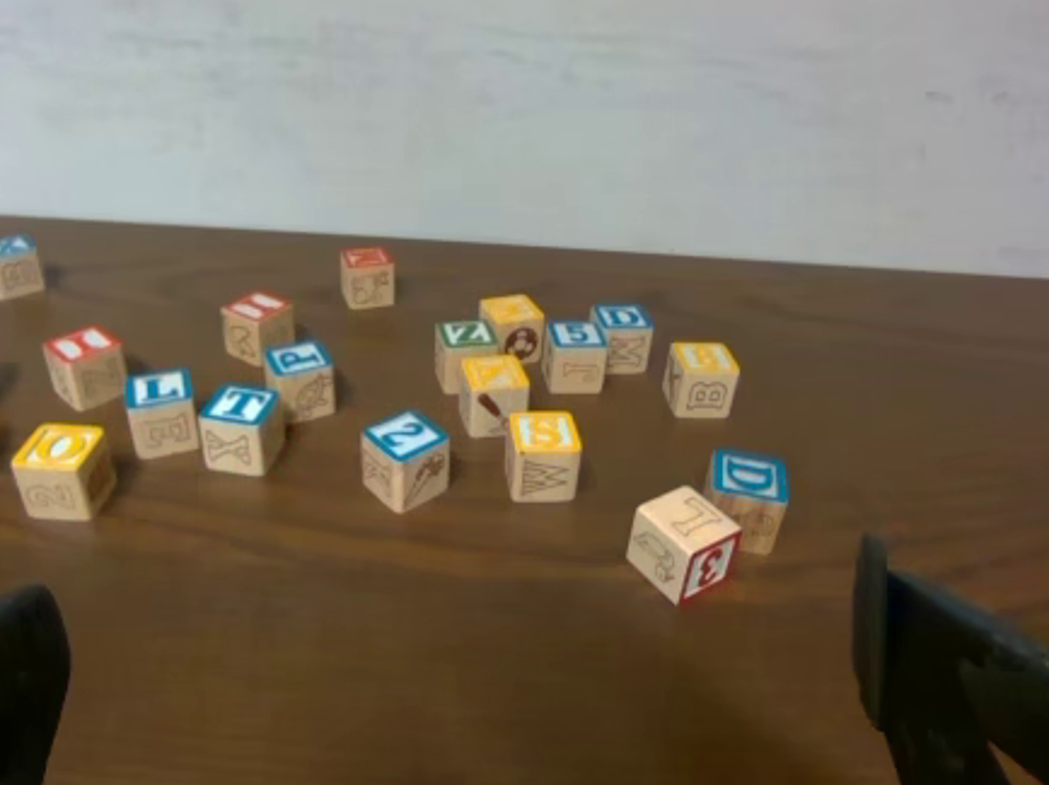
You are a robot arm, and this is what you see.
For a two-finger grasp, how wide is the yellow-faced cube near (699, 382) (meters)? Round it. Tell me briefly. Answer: 0.04 m wide.
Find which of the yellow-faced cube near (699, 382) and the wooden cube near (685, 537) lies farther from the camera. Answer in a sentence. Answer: The yellow-faced cube is deeper.
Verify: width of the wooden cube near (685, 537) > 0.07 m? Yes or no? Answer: no
